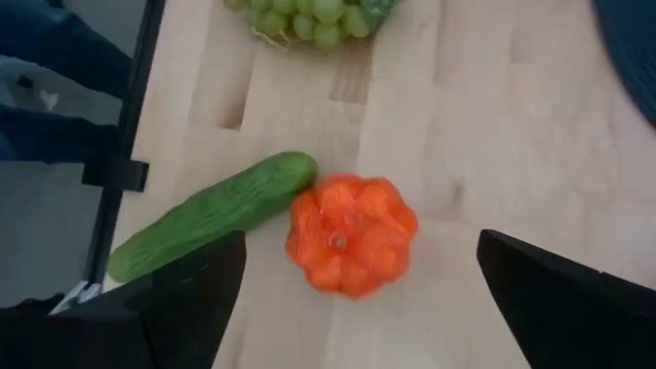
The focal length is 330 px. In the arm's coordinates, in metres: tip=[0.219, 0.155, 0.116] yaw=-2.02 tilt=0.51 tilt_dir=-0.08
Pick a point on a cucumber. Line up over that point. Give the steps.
Cucumber: at (211, 215)
Where the gripper would land: (374, 236)
Offset right in the image ≈ -0.108 m
Offset up in the image ≈ 0.011 m
Image right, in the arm's axes = (cos(yaw), sin(yaw)) = (cos(-2.02), sin(-2.02)) = (-0.434, -0.901)
Image up, in the arm's axes = (-sin(yaw), cos(yaw)) = (0.901, -0.434)
Move = offset right × image right + offset up × image up = -0.108 × (-0.434, -0.901) + 0.011 × (0.901, -0.434) = (0.057, 0.093) m
Goal = tip + move = (0.219, 0.155) + (0.057, 0.093) = (0.276, 0.248) m
Distance to move = √(0.057² + 0.093²) = 0.109 m
Already lined up (within 0.02 m)? 0.109 ≥ 0.02, so no
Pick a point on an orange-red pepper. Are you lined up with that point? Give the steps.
Orange-red pepper: at (352, 235)
Where the gripper would land: (374, 236)
Offset right in the image ≈ -0.012 m
Offset up in the image ≈ 0.001 m
Image right, in the arm's axes = (cos(yaw), sin(yaw)) = (cos(-2.02), sin(-2.02)) = (-0.434, -0.901)
Image up, in the arm's axes = (-sin(yaw), cos(yaw)) = (0.901, -0.434)
Move = offset right × image right + offset up × image up = -0.012 × (-0.434, -0.901) + 0.001 × (0.901, -0.434) = (0.006, 0.010) m
Goal = tip + move = (0.219, 0.155) + (0.006, 0.010) = (0.225, 0.165) m
Distance to move = √(0.006² + 0.010²) = 0.012 m
Lined up (within 0.02 m)? 0.012 < 0.02, so yes
